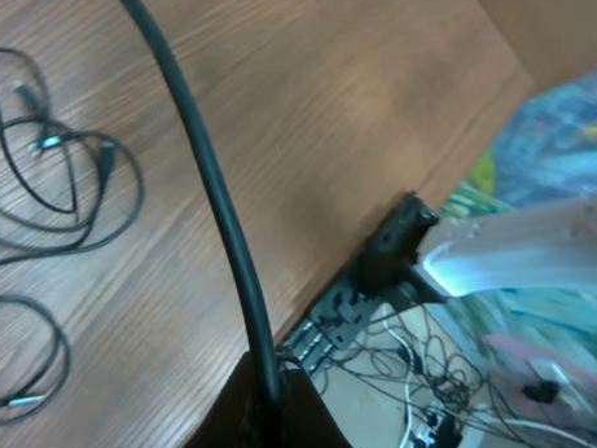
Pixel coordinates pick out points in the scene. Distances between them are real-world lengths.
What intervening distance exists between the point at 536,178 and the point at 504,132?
0.437 feet

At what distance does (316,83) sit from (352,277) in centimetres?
27.8

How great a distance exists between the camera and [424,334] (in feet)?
5.62

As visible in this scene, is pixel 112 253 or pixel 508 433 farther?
pixel 508 433

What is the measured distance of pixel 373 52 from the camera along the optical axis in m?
0.65

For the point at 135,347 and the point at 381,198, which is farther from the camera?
the point at 381,198

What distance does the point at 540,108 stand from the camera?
870 mm

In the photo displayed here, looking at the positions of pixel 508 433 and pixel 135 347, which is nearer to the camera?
pixel 135 347

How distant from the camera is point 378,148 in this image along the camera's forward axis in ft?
2.07

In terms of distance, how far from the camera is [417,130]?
2.199ft

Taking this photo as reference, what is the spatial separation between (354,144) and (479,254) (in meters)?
0.32

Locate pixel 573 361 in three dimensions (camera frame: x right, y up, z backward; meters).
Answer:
(0.860, -0.433, -1.356)

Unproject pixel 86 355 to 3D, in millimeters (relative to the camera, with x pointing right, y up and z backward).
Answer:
(-222, -137, -426)

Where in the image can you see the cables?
(42, 144)

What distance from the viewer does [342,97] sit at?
2.021ft

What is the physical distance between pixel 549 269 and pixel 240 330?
0.33m

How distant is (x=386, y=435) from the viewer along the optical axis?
1574mm

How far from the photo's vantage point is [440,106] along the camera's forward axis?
0.70 meters
